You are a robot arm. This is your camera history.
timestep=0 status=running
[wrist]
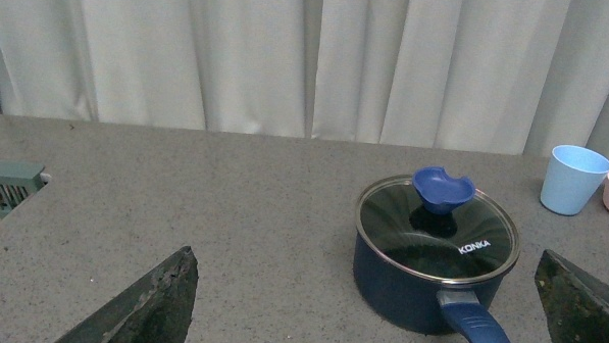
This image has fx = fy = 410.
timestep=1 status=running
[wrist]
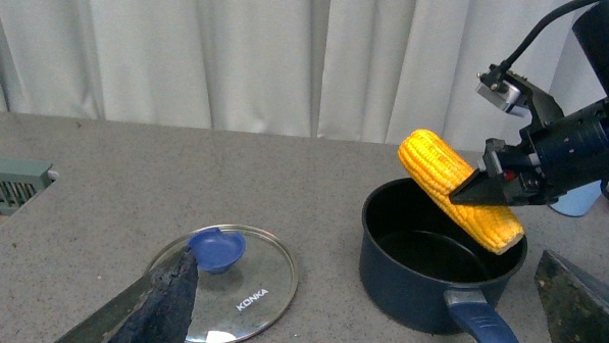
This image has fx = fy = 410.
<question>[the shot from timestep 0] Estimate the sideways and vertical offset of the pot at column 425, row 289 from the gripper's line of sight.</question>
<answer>Shift 0.079 metres right and 0.196 metres down.</answer>
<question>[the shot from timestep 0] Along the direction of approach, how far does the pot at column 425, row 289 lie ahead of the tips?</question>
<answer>About 0.193 metres along the axis.</answer>
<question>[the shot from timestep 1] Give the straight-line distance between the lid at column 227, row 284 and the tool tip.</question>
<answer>Roughly 0.375 metres.</answer>
